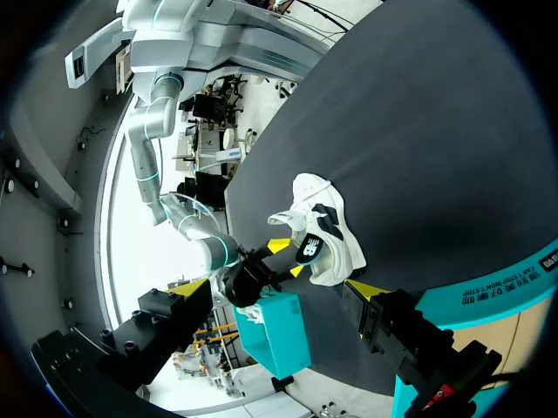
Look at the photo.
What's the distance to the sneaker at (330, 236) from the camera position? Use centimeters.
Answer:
35.3
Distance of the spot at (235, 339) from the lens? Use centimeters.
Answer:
274.7
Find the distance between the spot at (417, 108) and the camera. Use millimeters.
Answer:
226
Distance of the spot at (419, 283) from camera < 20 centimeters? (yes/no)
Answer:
no
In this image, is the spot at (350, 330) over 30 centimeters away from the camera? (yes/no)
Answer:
yes
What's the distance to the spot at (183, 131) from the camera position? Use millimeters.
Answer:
3482
